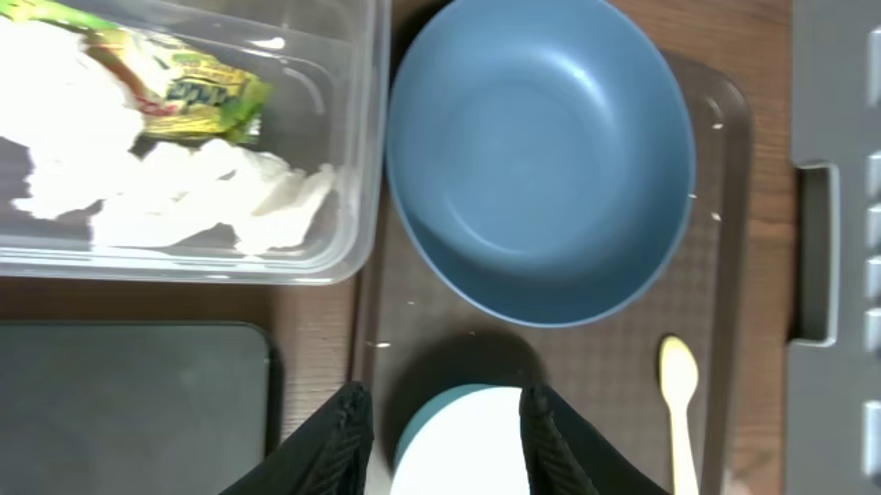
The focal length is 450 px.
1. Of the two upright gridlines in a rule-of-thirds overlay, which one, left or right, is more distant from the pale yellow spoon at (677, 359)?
Left.
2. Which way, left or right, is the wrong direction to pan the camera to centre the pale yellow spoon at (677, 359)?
Left.
